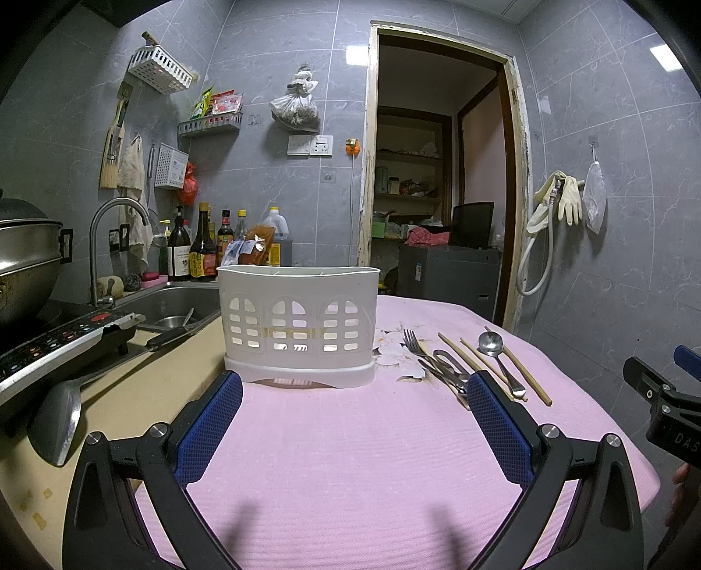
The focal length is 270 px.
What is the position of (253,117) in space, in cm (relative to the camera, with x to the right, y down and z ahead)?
(-39.6, -71.4, 85.2)

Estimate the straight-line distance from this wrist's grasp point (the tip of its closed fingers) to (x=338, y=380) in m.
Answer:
0.169

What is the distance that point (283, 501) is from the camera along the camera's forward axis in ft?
0.429

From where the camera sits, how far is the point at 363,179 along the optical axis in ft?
3.081

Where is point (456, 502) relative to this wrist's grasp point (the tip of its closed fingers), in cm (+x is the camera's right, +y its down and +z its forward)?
(7.1, 10.4, 0.0)

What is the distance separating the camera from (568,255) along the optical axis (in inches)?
32.42

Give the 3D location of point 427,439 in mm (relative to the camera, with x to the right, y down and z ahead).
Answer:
(65, 124, 203)

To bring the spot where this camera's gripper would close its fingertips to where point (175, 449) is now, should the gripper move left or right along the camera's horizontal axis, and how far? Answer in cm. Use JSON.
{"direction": "left", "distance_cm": 5.1}

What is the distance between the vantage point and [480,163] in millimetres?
1601

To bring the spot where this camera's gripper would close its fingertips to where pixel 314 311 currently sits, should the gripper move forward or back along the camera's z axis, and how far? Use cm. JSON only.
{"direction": "forward", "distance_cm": 13.9}

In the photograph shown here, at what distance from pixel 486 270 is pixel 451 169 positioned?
1122 mm

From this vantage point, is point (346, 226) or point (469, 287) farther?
point (469, 287)

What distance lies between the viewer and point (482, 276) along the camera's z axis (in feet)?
4.620

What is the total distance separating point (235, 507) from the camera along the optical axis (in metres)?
0.117

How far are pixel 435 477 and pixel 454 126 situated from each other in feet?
8.305

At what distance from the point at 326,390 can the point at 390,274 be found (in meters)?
1.742

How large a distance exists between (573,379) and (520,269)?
50.8 centimetres

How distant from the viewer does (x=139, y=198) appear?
1.901 ft

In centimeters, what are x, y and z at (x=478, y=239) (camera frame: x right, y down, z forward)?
(77.3, -34.2, 149.2)

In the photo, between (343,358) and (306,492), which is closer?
(306,492)

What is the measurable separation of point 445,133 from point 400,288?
147.1 centimetres

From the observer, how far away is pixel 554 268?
0.916 metres

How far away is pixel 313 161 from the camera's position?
0.908m

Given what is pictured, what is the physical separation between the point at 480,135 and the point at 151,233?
202.9 cm

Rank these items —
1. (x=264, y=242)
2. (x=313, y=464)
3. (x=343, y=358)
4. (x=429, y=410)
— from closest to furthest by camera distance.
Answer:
(x=313, y=464) < (x=429, y=410) < (x=343, y=358) < (x=264, y=242)

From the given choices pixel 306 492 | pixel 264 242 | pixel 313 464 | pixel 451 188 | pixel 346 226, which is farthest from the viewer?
pixel 451 188

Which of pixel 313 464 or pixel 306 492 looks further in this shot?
pixel 313 464
